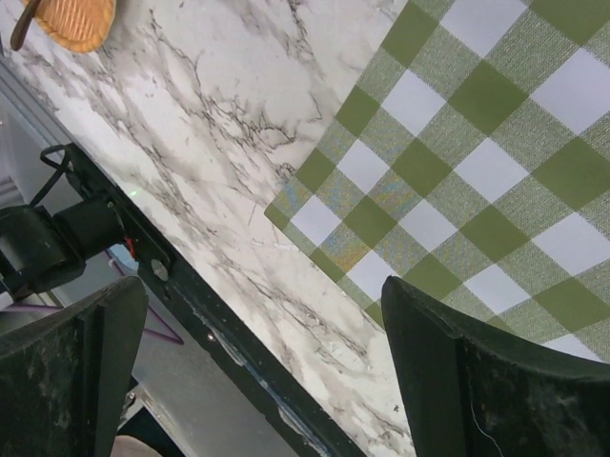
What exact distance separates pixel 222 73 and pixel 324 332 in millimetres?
219

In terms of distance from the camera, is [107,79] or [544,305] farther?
[107,79]

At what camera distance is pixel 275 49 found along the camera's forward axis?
24.7cm

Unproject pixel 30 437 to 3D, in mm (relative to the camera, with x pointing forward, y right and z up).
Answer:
(75, -53, -40)

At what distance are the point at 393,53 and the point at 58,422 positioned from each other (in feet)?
0.66

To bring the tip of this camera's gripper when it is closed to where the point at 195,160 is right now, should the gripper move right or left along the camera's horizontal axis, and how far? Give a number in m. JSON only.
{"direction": "left", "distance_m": 0.078}

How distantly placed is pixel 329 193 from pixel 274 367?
0.810 feet

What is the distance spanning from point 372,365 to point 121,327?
9.91 inches

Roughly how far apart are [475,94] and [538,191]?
54 millimetres

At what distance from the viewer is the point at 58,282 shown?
42.0cm

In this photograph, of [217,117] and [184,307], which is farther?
[184,307]

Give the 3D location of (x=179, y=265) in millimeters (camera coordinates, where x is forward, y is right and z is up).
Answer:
(458, -142, -41)

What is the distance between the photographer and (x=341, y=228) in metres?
0.27

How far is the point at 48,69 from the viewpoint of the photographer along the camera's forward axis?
0.43 metres

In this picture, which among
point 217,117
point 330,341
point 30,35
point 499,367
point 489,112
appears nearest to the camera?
point 499,367

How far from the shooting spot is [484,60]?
0.604 ft

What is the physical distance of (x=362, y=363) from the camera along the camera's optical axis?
33.9 cm

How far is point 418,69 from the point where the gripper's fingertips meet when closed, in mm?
130

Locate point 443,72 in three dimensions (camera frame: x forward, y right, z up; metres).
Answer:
(0.196, 0.064, 0.072)

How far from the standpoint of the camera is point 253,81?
26.9 centimetres

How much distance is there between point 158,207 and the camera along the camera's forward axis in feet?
1.39

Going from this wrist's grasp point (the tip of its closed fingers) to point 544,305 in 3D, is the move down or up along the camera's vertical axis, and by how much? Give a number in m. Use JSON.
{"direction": "down", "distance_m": 0.020}

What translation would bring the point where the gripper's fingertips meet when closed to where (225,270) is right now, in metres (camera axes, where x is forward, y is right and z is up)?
(0.253, -0.063, -0.022)

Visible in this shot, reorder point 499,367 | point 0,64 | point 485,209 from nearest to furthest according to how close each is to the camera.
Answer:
point 499,367 < point 485,209 < point 0,64

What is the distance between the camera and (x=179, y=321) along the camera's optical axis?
1.717 feet

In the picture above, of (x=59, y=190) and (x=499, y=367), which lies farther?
(x=59, y=190)

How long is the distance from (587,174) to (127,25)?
1.064ft
